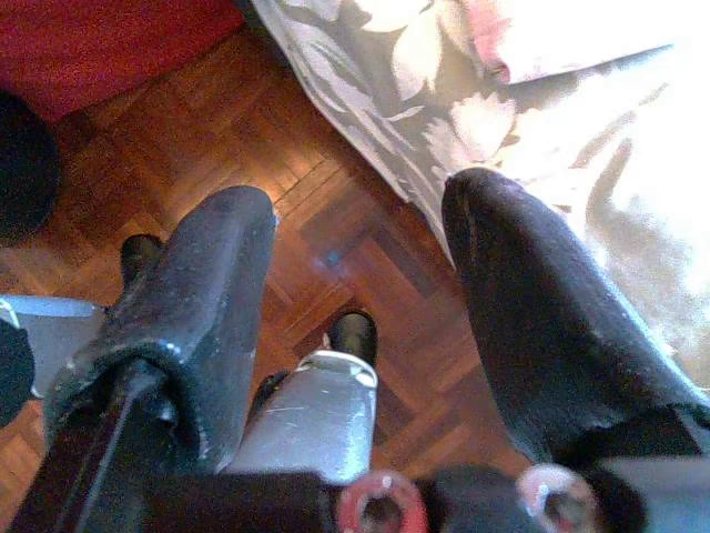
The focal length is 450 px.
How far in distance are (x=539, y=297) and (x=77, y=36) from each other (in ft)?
2.000

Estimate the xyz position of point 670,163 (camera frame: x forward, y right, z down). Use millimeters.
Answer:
(226, 166, -52)

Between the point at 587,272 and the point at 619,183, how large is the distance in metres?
0.213

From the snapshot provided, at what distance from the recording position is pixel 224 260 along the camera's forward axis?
0.065 meters

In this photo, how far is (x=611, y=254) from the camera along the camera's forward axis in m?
0.252

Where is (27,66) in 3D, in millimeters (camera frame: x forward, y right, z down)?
(505, -369, -226)

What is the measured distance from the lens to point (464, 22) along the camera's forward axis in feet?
0.750

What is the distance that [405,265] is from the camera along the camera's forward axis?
2.152 feet

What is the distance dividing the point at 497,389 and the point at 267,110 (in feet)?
2.116

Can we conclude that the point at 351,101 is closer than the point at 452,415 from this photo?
Yes

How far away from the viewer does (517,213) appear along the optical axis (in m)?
0.072

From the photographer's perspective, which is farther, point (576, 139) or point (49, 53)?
point (49, 53)

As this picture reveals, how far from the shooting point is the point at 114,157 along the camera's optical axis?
67.2cm

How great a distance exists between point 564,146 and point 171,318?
243 millimetres

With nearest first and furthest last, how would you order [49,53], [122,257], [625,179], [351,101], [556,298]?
[556,298] < [625,179] < [351,101] < [49,53] < [122,257]

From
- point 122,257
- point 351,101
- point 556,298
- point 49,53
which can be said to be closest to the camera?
point 556,298

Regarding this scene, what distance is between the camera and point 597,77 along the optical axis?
0.741ft

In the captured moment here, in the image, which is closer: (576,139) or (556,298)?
(556,298)

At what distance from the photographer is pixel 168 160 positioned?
666 mm

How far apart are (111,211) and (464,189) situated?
0.706 m

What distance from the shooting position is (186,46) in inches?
23.24

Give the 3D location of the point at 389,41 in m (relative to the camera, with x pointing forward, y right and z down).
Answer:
(0.264, 0.024, -0.134)

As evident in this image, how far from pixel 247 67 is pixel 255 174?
15.9cm
